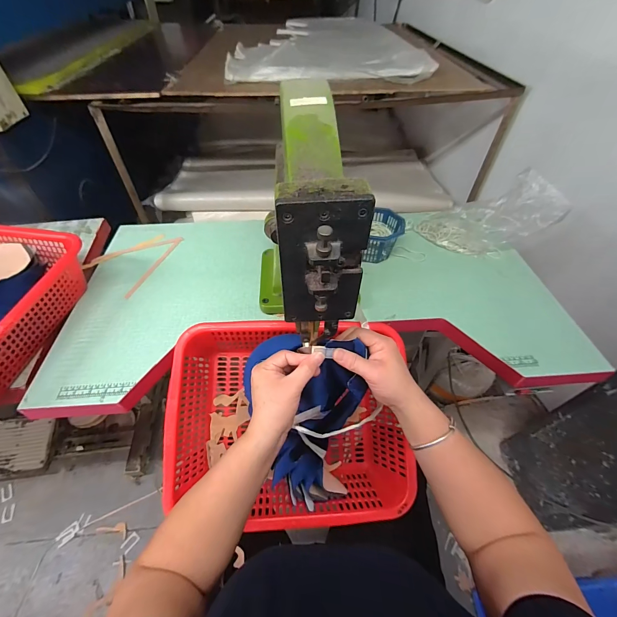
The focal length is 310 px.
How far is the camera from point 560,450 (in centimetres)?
80.8

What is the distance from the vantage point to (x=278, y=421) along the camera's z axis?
0.353m

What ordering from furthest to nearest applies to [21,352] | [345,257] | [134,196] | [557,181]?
1. [134,196]
2. [557,181]
3. [21,352]
4. [345,257]

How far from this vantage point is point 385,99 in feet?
3.590

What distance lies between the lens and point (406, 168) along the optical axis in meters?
1.770

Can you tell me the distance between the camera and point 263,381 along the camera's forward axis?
0.368 metres

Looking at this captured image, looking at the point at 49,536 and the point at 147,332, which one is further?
the point at 49,536

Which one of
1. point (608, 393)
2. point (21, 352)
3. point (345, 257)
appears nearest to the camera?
point (345, 257)

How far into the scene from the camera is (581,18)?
95.9 centimetres

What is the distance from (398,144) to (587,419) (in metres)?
2.072

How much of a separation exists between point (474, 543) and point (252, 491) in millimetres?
254

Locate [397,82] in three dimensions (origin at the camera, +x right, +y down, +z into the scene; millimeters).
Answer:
(326, -829, 1107)

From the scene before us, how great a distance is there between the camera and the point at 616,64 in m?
0.885

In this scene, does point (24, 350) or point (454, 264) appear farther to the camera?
point (454, 264)

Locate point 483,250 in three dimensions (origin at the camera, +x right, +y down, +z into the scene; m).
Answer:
(0.414, -0.140, 0.735)

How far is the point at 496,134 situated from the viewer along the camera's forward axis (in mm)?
1236

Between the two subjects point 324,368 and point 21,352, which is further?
point 21,352

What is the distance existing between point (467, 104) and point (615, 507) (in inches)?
67.38

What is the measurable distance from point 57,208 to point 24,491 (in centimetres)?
106.1

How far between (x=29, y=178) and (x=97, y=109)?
37.2 centimetres

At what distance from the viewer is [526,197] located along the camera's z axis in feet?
2.351

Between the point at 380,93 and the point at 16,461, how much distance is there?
1777 mm

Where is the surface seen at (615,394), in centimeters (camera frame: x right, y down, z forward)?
(64.4, 17.9, 66.6)
